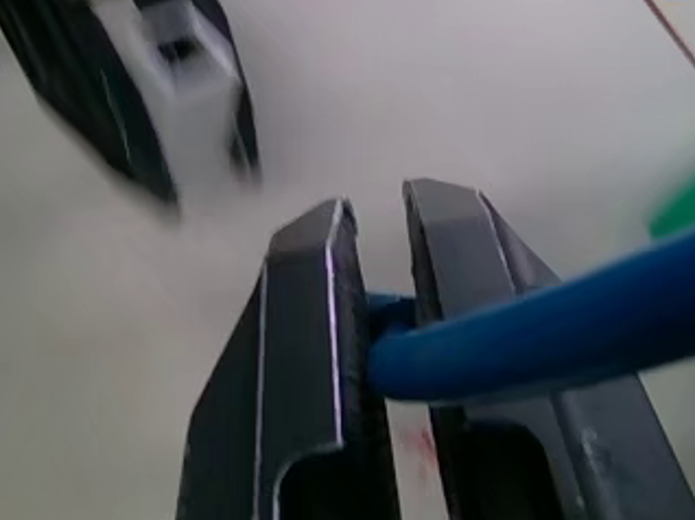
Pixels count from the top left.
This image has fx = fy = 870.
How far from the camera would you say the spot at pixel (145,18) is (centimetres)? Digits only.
18.6

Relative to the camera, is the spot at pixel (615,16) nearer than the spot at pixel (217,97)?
No

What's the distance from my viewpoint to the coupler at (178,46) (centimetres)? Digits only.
18.8

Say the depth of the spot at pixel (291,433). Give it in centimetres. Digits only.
6.7

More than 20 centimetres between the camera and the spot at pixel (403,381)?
No

